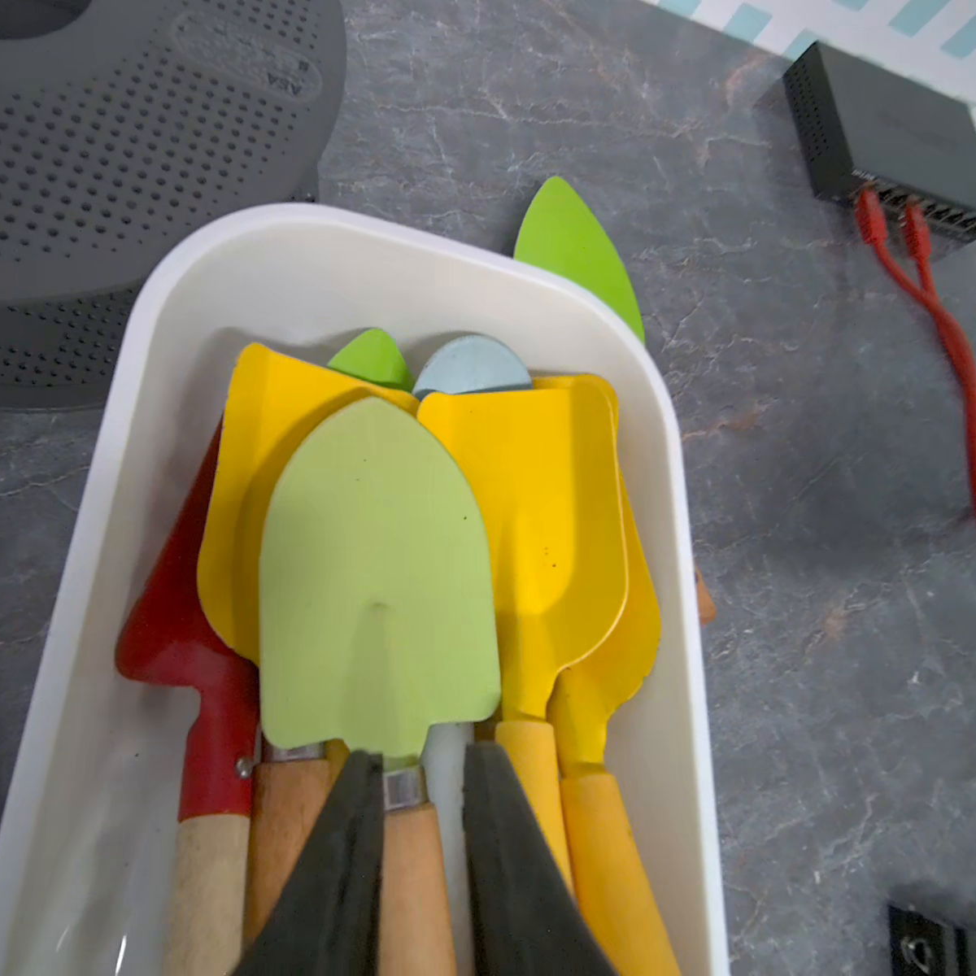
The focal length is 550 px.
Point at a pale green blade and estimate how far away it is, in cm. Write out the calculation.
Position in the image: (373, 567)
Opposite edges: (259, 580), (490, 576)
Span in the image = √((490 − 259)² + (580 − 576)²) = 231 px
Actual span ≈ 5.9 cm
Distance = focal length × actual span / span in the image = 550 × 5.9 / 231 = 14.0 cm
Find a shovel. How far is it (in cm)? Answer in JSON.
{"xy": [173, 652], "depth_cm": 13.9}
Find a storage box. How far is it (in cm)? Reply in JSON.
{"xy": [287, 276], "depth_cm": 15.6}
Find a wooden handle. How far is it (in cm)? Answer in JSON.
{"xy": [292, 784], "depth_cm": 13.2}
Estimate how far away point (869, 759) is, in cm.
25.0
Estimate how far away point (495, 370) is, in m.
0.186
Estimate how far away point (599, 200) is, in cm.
29.3
